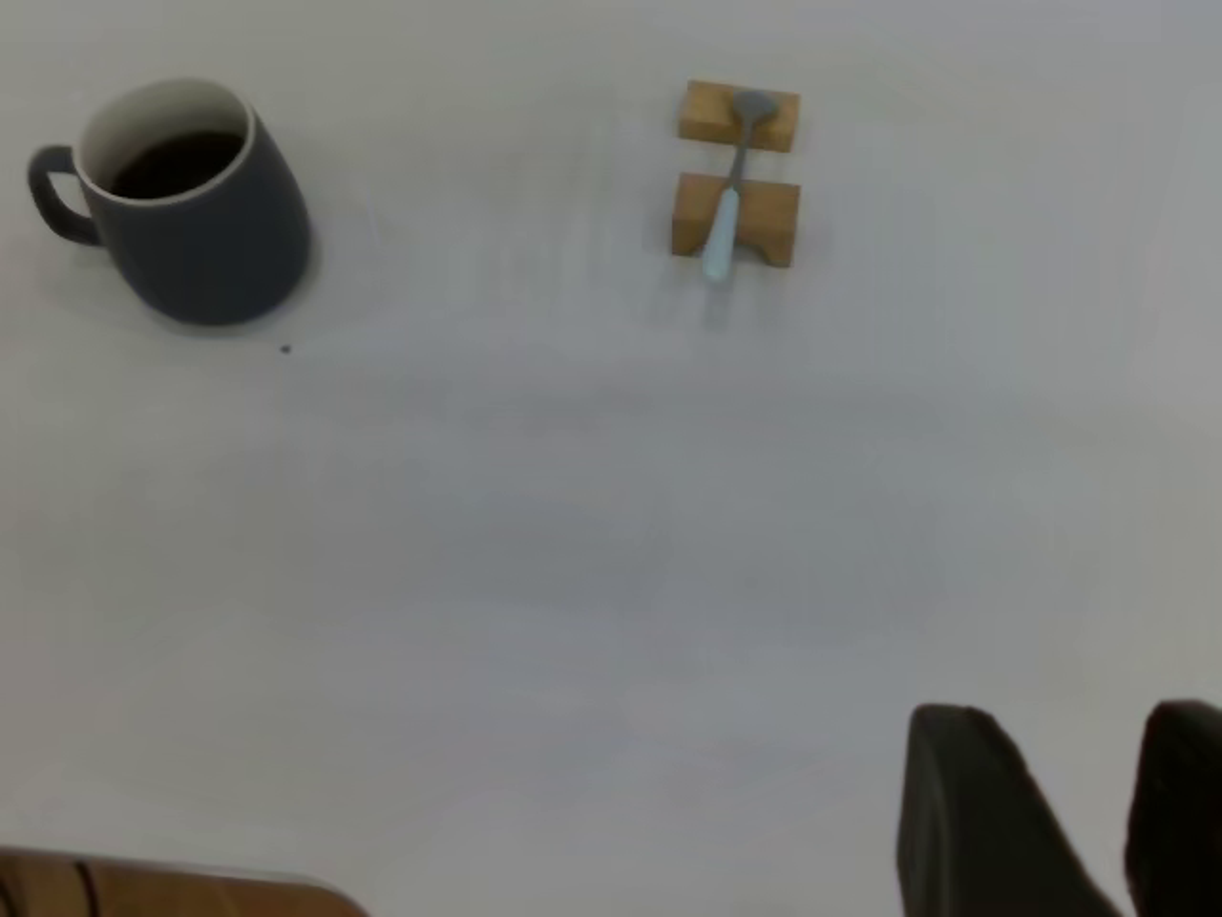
Prompt: How wide is the cup, for grasping purposes? Roughly is fine.
Response: 90 millimeters

Prompt: How far away does the spoon sit from the point where this was shot? Roughly is fine.
Response: 560 millimeters

